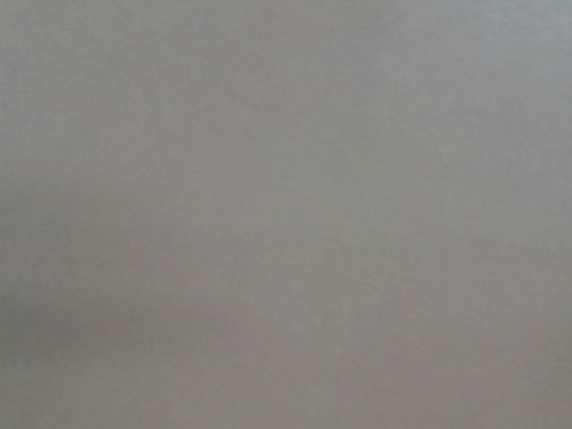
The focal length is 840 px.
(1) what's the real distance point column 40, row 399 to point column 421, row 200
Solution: 29.5 centimeters
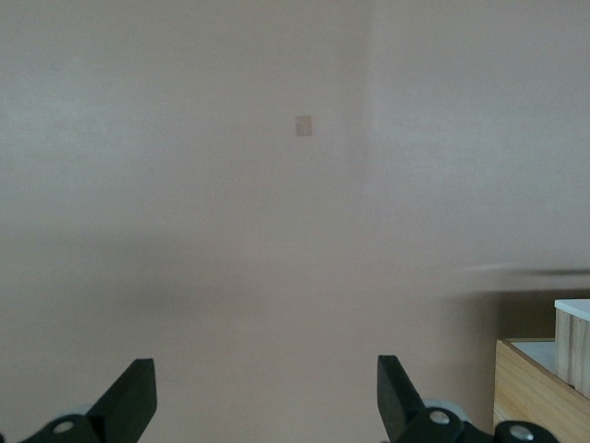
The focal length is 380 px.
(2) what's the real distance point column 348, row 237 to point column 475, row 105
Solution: 26.9 centimeters
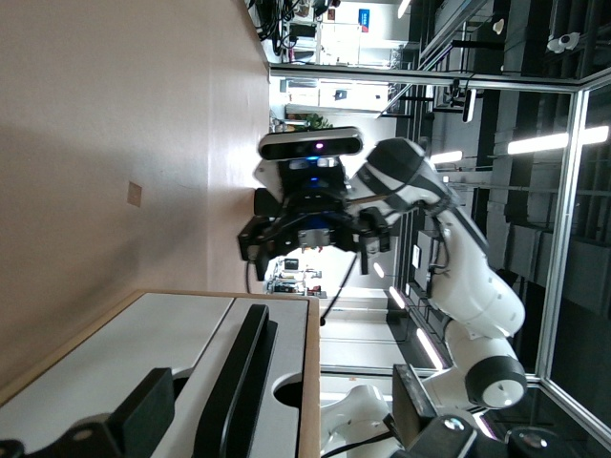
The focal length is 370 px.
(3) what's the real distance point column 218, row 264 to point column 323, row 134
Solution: 47.4 centimeters
